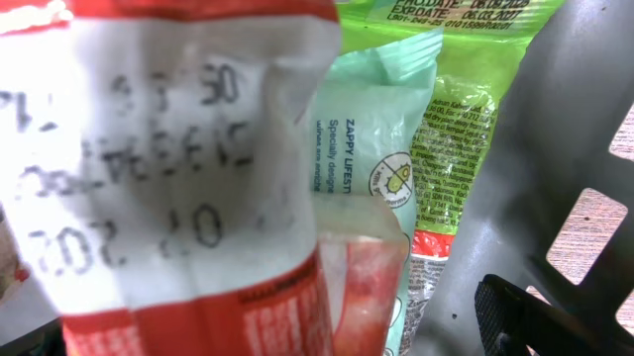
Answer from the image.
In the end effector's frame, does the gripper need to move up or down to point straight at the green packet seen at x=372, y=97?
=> up
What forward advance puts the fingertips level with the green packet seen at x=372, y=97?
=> 0.2 in
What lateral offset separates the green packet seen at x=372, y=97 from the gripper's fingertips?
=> right 0.5 in
